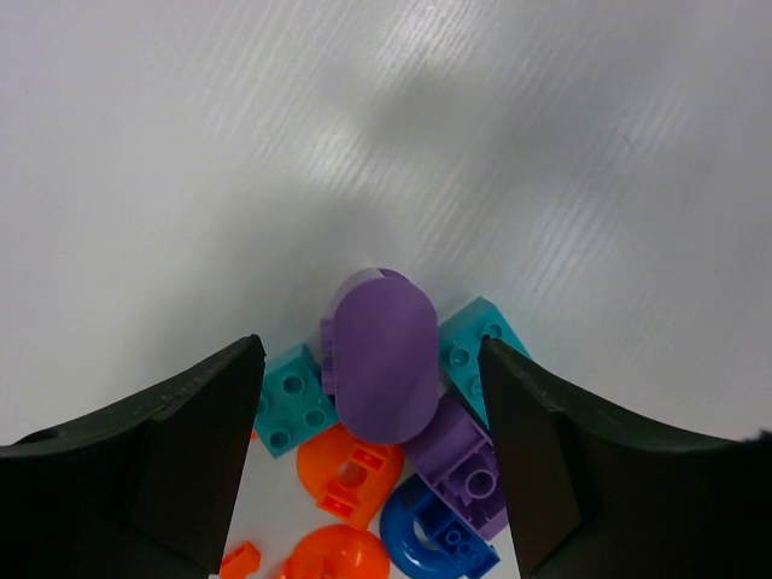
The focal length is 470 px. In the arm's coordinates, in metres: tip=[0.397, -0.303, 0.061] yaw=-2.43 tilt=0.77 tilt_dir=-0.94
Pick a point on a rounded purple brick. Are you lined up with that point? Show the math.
Rounded purple brick: at (384, 356)
Spot straight below the gripper: (366, 336)
Gap right in the picture ≈ 0.006 m
Gap up in the picture ≈ -0.008 m
Picture right, in the arm's axes = (cos(yaw), sin(yaw)) = (cos(-2.43), sin(-2.43)) = (-0.757, -0.653)
Picture up, in the arm's axes = (-sin(yaw), cos(yaw)) = (0.653, -0.757)
Move = gap right × picture right + gap up × picture up = 0.006 × (-0.757, -0.653) + (-0.008) × (0.653, -0.757) = (-0.010, 0.002) m
Target = tip + move = (0.397, -0.303) + (-0.010, 0.002) = (0.387, -0.301) m
Distance to move = √((-0.010)² + 0.002²) = 0.010 m
Lined up (within 0.02 m)? 0.010 < 0.02, so yes
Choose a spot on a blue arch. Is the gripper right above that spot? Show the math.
Blue arch: at (434, 531)
Spot straight below the gripper: (366, 336)
Gap right in the picture ≈ 0.028 m
Gap up in the picture ≈ -0.087 m
Picture right, in the arm's axes = (cos(yaw), sin(yaw)) = (cos(-2.43), sin(-2.43)) = (-0.757, -0.653)
Picture up, in the arm's axes = (-sin(yaw), cos(yaw)) = (0.653, -0.757)
Move = gap right × picture right + gap up × picture up = 0.028 × (-0.757, -0.653) + (-0.087) × (0.653, -0.757) = (-0.078, 0.048) m
Target = tip + move = (0.397, -0.303) + (-0.078, 0.048) = (0.319, -0.255) m
Distance to move = √((-0.078)² + 0.048²) = 0.092 m
Lined up (within 0.02 m)? 0.092 ≥ 0.02, so no
